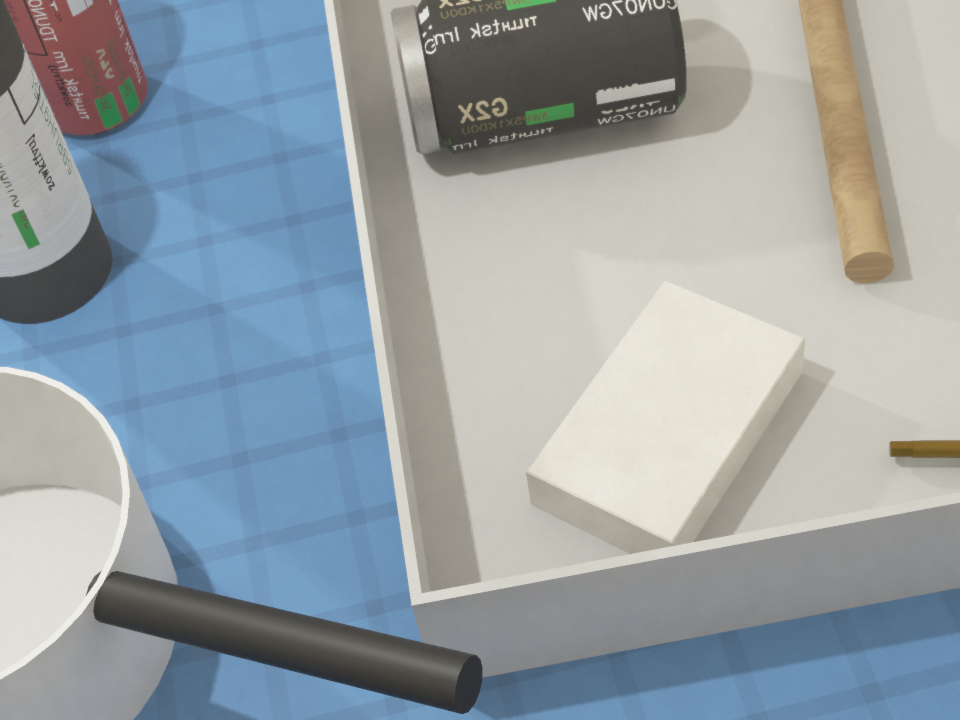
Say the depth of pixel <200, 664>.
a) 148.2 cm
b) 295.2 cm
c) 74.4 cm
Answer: c
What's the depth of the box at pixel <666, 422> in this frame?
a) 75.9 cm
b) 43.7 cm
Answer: a
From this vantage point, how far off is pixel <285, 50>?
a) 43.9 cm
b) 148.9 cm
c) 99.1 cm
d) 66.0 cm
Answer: c
